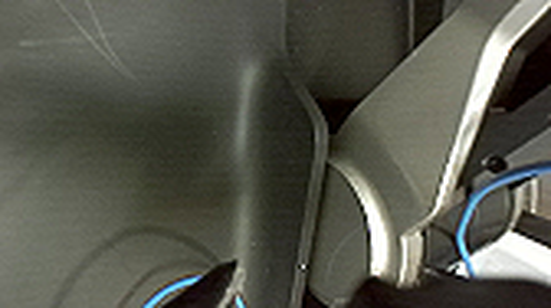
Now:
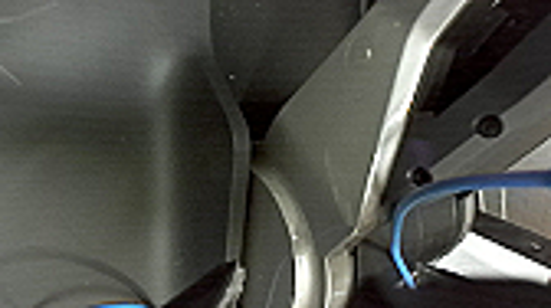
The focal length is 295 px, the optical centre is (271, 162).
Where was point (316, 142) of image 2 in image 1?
[393, 134]
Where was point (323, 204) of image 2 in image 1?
[400, 189]
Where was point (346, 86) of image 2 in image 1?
[424, 84]
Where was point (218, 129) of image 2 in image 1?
[299, 123]
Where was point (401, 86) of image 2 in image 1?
[480, 82]
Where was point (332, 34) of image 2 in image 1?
[382, 34]
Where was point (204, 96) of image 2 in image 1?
[286, 94]
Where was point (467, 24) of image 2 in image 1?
[542, 28]
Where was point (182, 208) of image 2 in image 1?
[260, 193]
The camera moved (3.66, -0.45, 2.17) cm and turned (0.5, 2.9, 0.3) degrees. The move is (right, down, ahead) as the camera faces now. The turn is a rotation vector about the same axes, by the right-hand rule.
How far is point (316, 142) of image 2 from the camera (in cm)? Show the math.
In image 1: (393, 134)
Lens distortion: small
Corrected for the turn = (393, 134) rotated by (-0.5, -2.9, -0.3) degrees = (376, 137)
Parallax in x = 376 − 316 = 60 px
Pixels from centre = 376 − 271 = 105 px
Depth = (focal length × move right − pixels from centre × move ahead) ÷ parallax = (295 × 3.66 − 105 × 2.17) ÷ 60 = (1079.7 − 227.85) ÷ 60 = 851.85 ÷ 60 = 14.2 cm
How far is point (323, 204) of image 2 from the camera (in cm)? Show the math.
In image 1: (400, 189)
Lens distortion: small
Corrected for the turn = (400, 189) rotated by (-0.5, -2.9, -0.3) degrees = (383, 190)
Parallax in x = 383 − 323 = 60 px
Pixels from centre = 383 − 271 = 112 px
Depth = (focal length × move right − pixels from centre × move ahead) ÷ parallax = (295 × 3.66 − 112 × 2.17) ÷ 60 = (1079.7 − 243.04) ÷ 60 = 836.66 ÷ 60 = 13.9 cm
